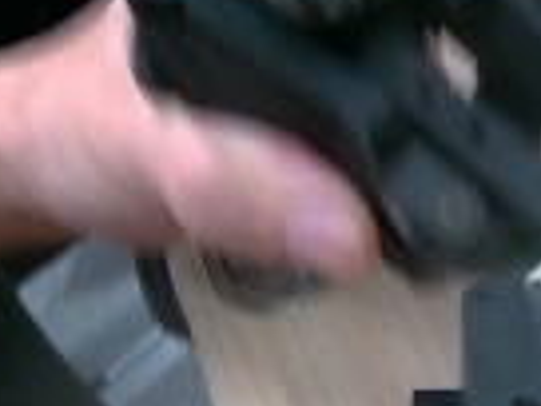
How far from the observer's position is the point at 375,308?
8.61 inches

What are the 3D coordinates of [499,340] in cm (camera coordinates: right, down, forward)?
(2.3, 1.4, 8.3)

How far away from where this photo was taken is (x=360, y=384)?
8.09 inches

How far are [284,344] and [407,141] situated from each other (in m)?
0.115

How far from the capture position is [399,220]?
0.125 meters

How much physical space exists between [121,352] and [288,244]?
140.6cm

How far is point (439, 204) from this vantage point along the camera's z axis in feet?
0.406

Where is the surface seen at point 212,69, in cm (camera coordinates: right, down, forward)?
(-0.8, -2.0, 13.7)

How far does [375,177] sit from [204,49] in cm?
3.2

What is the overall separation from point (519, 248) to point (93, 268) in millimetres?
1659

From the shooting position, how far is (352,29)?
0.135 metres

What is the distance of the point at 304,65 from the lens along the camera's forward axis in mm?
131

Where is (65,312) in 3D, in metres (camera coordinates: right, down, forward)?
(-0.367, 0.206, 1.701)

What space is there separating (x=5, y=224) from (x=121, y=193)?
2.41 inches

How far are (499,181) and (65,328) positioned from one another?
160.8cm

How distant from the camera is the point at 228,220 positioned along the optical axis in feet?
0.463

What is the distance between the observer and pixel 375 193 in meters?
0.129

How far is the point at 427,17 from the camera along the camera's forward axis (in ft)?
0.481
